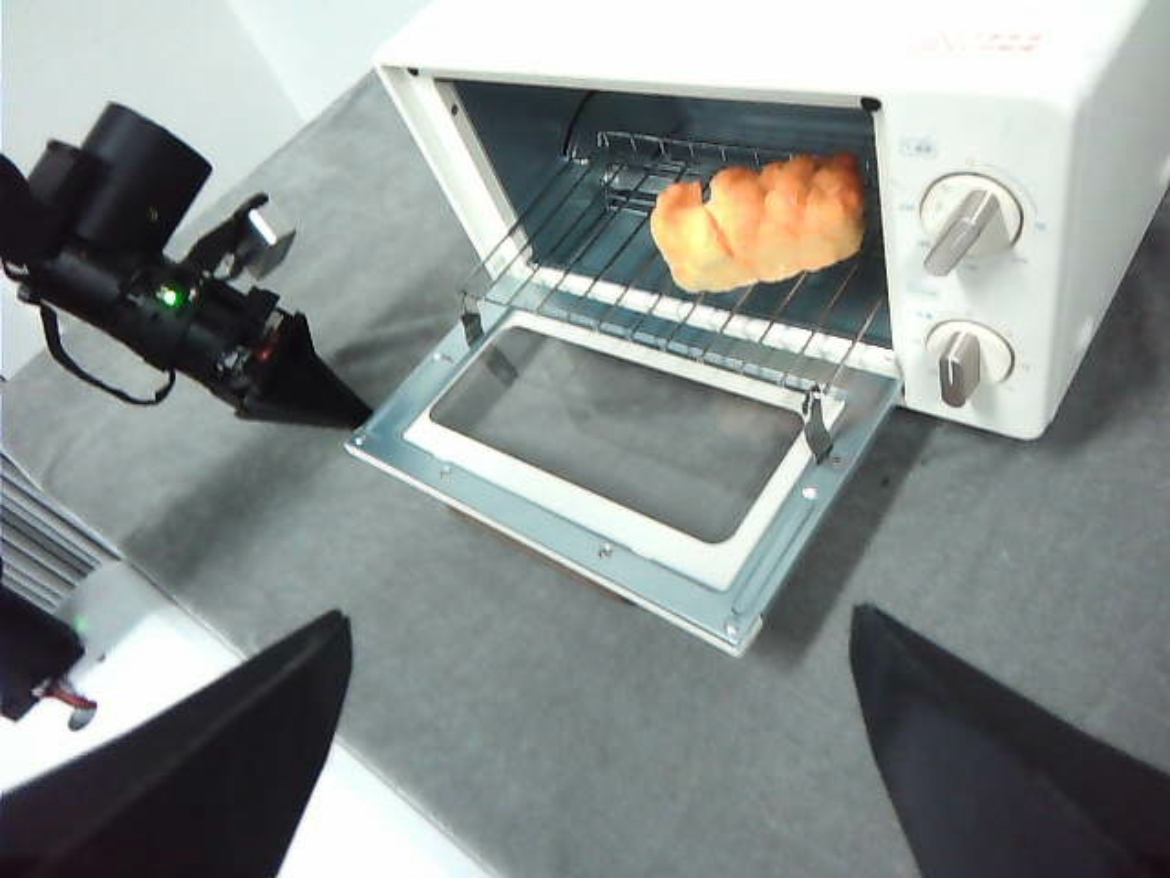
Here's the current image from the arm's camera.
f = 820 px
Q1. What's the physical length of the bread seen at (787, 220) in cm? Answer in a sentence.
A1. The span of the bread seen at (787, 220) along its longest direction is 10.3 centimeters.

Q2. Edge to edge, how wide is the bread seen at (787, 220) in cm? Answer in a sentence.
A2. From the image, the width of the bread seen at (787, 220) is estimated at 5.7 centimeters.

